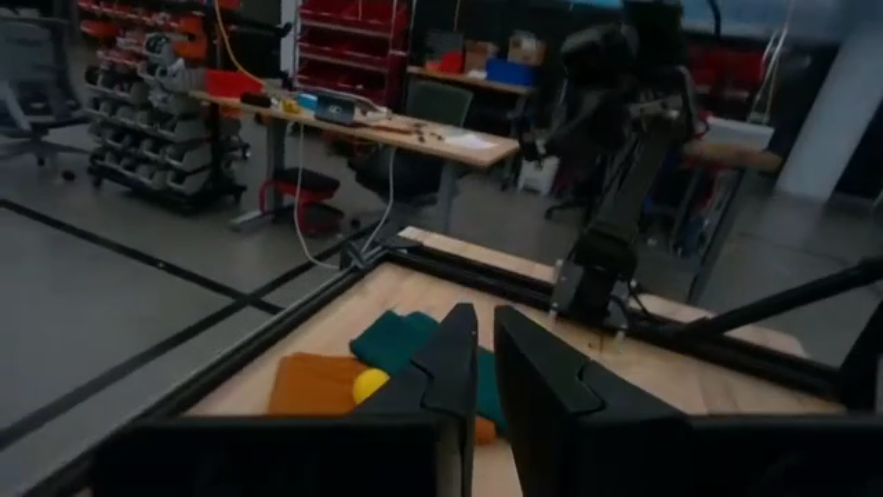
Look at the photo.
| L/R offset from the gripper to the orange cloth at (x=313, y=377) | Left: 158 mm |
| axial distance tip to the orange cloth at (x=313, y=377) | 326 mm |
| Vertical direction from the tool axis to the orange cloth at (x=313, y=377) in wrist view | Down |
